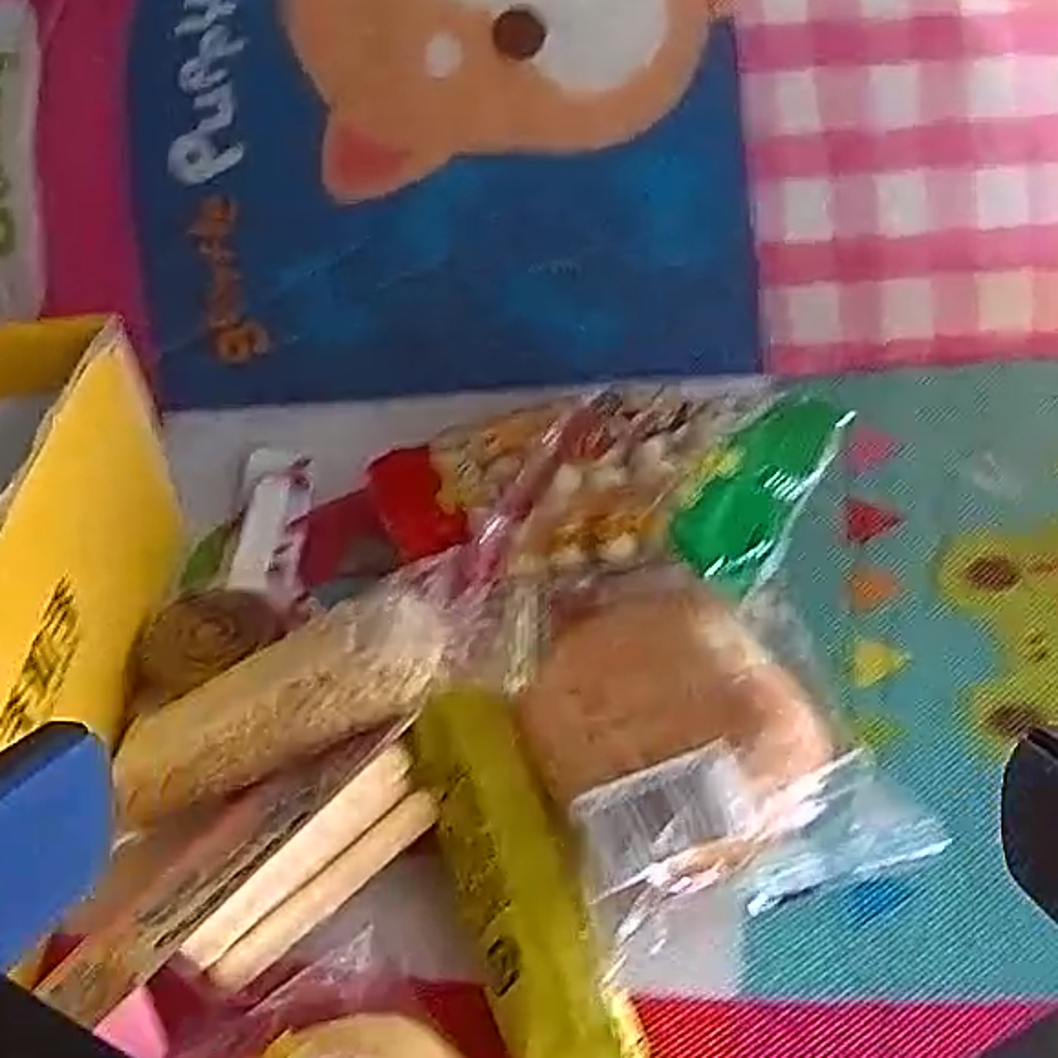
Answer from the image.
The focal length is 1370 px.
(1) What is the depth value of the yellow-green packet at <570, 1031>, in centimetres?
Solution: 24.8 centimetres.
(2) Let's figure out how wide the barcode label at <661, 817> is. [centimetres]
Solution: Somewhere near 2.3 centimetres.
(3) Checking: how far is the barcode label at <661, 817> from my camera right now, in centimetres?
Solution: 26.4 centimetres.
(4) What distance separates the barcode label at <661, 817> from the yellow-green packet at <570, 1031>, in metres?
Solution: I get 0.047 metres.
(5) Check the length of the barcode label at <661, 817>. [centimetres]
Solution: That's around 3.4 centimetres.
